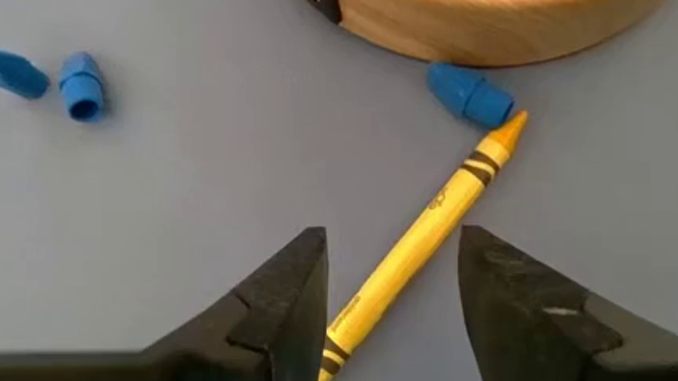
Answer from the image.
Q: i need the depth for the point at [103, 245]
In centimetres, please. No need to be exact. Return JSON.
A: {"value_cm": 15}
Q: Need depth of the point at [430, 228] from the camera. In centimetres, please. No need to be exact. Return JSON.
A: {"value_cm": 13}
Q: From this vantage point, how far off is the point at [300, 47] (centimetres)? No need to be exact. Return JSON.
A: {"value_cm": 16}
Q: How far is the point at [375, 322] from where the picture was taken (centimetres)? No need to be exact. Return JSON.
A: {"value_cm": 13}
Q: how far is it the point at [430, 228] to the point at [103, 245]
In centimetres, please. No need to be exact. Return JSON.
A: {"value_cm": 10}
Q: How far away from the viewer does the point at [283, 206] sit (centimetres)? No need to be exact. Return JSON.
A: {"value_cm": 15}
